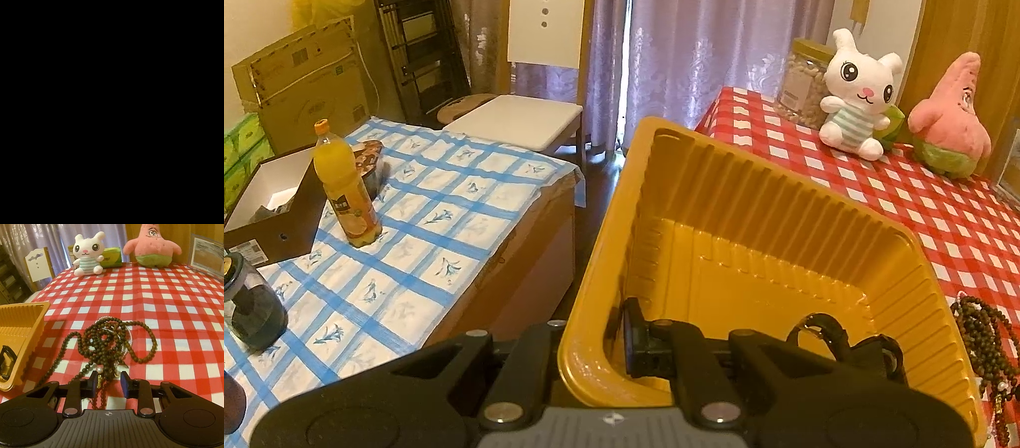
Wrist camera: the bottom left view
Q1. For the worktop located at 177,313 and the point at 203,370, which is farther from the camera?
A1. worktop located at 177,313

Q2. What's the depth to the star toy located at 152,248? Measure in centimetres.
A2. 38.2

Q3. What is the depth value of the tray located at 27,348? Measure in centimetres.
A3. 18.7

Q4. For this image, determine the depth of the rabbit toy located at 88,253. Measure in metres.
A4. 0.405

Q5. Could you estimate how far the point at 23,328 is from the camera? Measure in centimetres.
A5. 29.8

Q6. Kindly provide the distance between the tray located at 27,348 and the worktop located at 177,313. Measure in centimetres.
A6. 31.5

